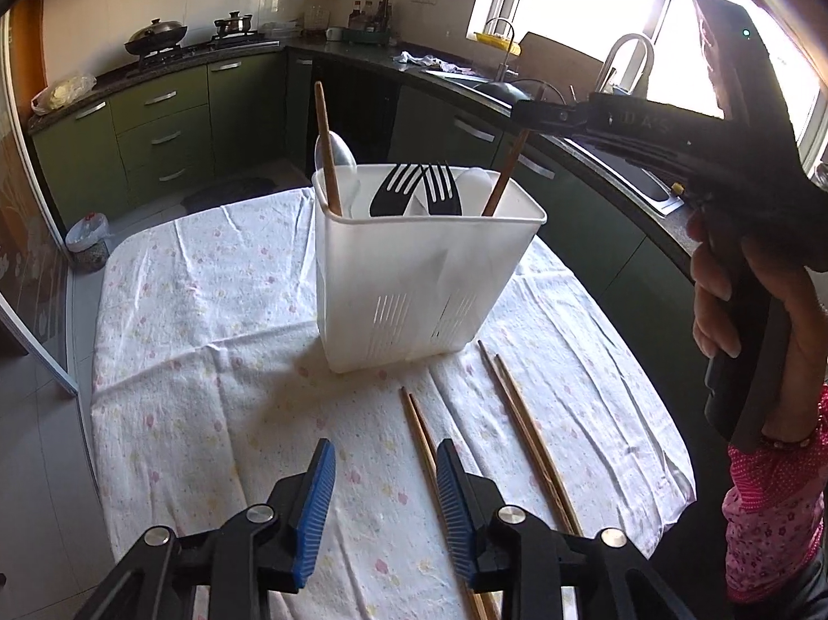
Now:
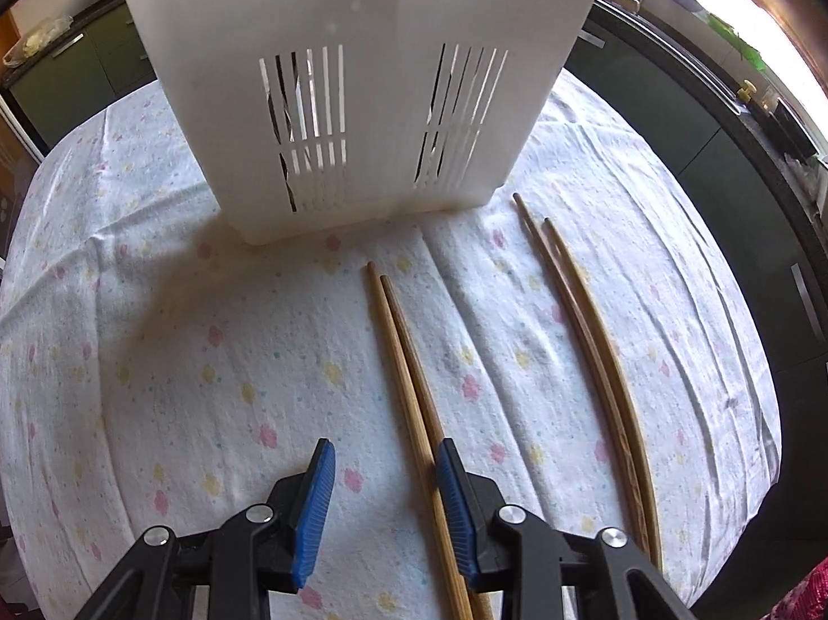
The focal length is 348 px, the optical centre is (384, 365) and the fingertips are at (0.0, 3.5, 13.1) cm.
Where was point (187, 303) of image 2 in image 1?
[301, 404]
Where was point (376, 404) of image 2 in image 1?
[411, 459]
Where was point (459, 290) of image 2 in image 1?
[449, 401]
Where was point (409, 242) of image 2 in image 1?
[422, 375]
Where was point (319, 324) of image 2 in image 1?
[379, 419]
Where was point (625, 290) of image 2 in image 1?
[546, 391]
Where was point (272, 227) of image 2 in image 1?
[351, 365]
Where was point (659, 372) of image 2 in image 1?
[569, 436]
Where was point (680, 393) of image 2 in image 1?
[586, 447]
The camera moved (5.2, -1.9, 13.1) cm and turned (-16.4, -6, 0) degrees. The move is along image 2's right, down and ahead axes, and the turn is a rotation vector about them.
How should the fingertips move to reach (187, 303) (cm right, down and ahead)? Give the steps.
In image 1: (301, 404)
Lens distortion: too large to triangulate
Estimated depth ≈ 14.2 cm
Right of the camera ≈ -9.2 cm
Down from the camera ≈ -2.9 cm
From the fingertips = (right, down, depth) - fingertips = (-9.2, -2.9, 14.2) - (0.0, 3.5, 13.1) = (-9.2, -6.4, 1.1) cm
If I closed now, would that point be between the fingertips? no
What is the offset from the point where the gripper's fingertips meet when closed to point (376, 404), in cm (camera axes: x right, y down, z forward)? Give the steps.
In image 1: (411, 459)
Lens distortion: small
Corrected for the turn = (411, 459) rotated by (16.4, 6, 0) degrees = (447, 358)
Parallax in x = 447 - 376 = 71 px
Pixels from centre = 447 - 384 = 63 px
Depth = (focal length × move right - pixels from centre × move ahead) / parallax = (348 × 5.2 - 63 × 13.1) / 71 = (1809.6 - 825.3) / 71 = 984.3 / 71 = 13.9 cm
Right of the camera = (x - centre x) × depth / focal length = (376 - 384) × 13.9 / 348 = -0.3 cm
Down from the camera = (y - centre y) × depth / focal length = (404 - 365) × 13.9 / 348 = 1.6 cm
From the fingertips = (right, down, depth) - fingertips = (-0.3, 1.6, 13.9) - (0.0, 3.5, 13.1) = (-0.3, -1.9, 0.8) cm
If I closed now, would that point be between the fingertips? maybe
